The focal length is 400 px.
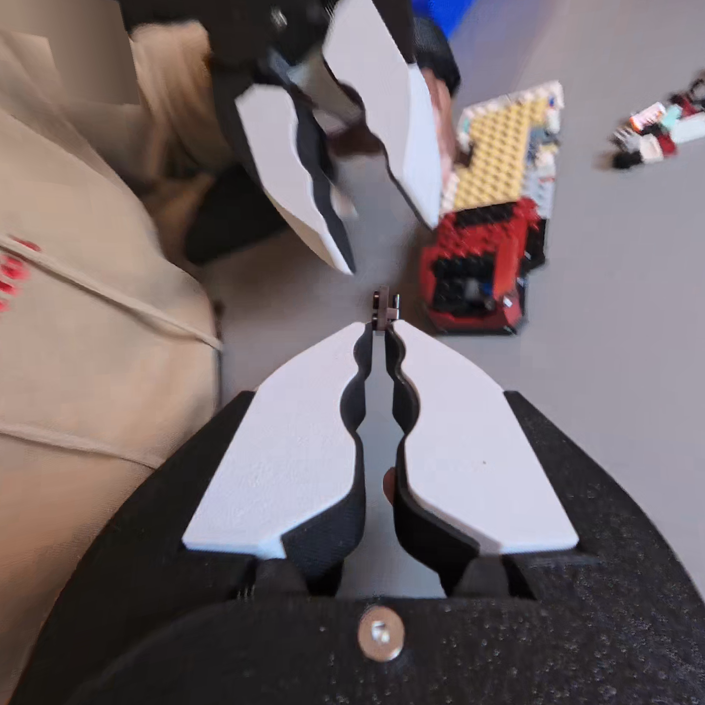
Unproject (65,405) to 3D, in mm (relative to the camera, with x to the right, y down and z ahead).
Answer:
(-156, 29, 233)

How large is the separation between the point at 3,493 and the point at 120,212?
0.21m

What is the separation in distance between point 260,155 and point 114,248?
168 millimetres

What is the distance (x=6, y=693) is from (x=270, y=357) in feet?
0.67

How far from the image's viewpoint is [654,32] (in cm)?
25.5

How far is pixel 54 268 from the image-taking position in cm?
24.9

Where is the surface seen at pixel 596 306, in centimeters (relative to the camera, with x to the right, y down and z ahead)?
(12.0, -2.2, 18.7)

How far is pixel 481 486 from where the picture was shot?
0.07m

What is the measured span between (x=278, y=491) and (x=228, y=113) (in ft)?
0.61

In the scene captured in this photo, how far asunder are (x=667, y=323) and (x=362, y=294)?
0.17 metres

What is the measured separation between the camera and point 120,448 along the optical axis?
0.783 ft

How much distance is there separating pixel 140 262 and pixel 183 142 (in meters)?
0.15

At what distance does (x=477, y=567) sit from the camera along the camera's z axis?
5.9cm

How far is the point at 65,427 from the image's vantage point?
228 millimetres

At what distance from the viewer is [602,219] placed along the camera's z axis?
0.21m

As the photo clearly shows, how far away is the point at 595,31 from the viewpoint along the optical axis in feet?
0.94

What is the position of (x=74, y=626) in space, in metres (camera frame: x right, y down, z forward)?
(-0.037, 0.037, 0.057)

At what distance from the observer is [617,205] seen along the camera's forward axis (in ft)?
0.68
